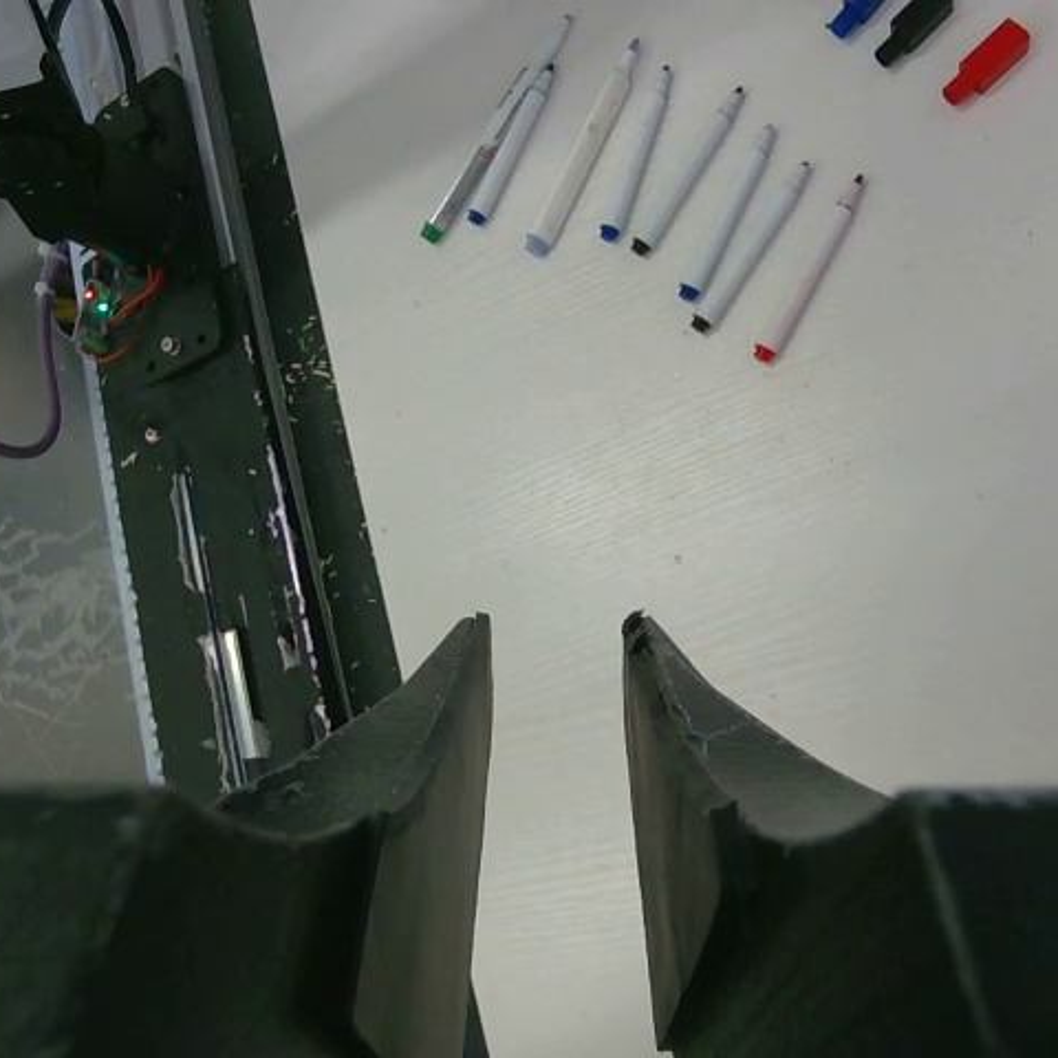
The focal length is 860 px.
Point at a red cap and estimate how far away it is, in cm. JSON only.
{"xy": [1001, 49], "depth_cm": 33.8}
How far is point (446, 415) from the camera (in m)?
0.43
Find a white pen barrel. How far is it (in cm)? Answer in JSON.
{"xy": [697, 276], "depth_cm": 38.1}
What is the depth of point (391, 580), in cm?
43.4
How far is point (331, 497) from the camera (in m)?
0.47
